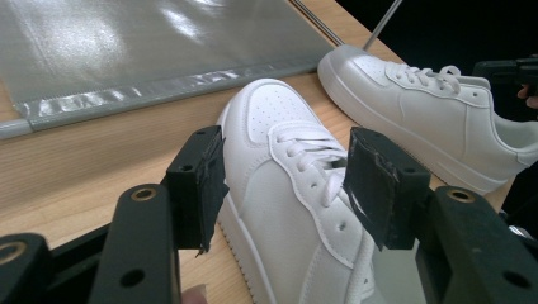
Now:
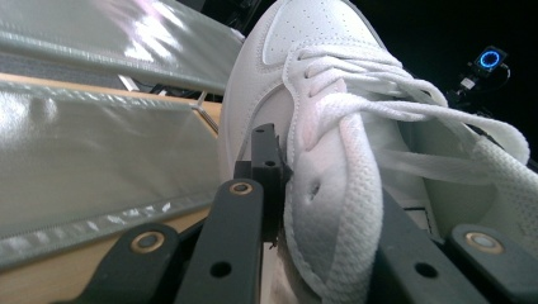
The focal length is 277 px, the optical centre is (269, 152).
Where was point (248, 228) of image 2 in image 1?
on the gripper
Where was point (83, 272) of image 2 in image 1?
[177, 124]
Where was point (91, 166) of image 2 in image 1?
[169, 32]
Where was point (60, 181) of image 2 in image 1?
[142, 45]
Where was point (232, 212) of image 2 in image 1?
on the gripper
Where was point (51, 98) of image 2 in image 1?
out of view
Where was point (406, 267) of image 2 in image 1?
on the gripper
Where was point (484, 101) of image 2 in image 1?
out of view
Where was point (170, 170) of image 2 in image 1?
[248, 38]
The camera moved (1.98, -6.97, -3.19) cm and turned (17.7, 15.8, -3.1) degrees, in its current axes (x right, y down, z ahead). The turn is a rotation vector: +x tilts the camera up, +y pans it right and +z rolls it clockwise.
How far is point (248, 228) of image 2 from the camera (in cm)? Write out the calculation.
Same point in image 1: it moves with the camera, so can't triangulate
Depth by eye ≈ 6.2 cm
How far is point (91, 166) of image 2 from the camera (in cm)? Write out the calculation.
Same point in image 1: (169, 32)
Lens distortion: small
Corrected for the turn = (169, 32) rotated by (-17.7, -15.8, 3.1) degrees = (90, 107)
Disparity in y = 107 − 166 = -59 px
Pixels from centre = 107 − 152 = -45 px
Depth = (focal length × move down − pixels from centre × move ahead) / disparity = (277 × (-6.97) − (-45) × (-3.19)) / (-59) = (-1930.69 − 143.55) / (-59) = -2074.24 / (-59) = 35.2 cm
